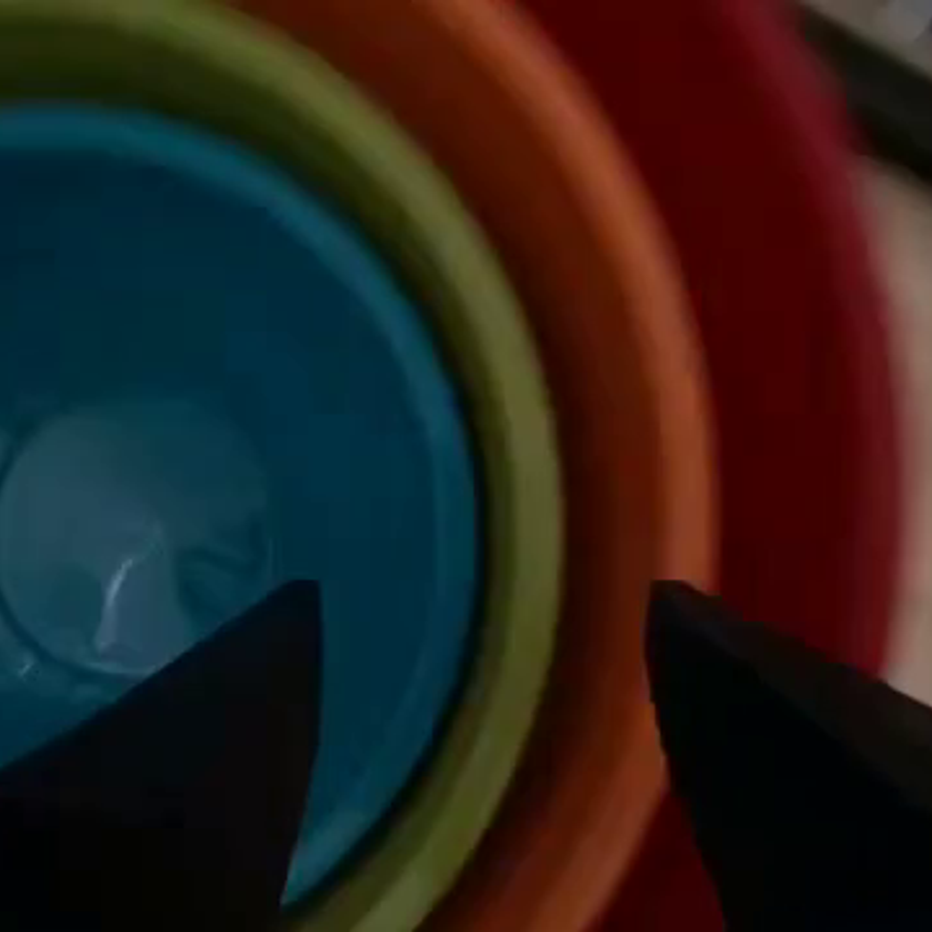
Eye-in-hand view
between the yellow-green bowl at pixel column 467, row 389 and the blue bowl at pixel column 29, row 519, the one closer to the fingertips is the yellow-green bowl.
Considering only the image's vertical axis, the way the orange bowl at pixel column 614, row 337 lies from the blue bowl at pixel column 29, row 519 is up.
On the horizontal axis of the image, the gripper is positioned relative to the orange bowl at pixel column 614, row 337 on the left.
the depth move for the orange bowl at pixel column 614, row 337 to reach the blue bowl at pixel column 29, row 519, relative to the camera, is farther
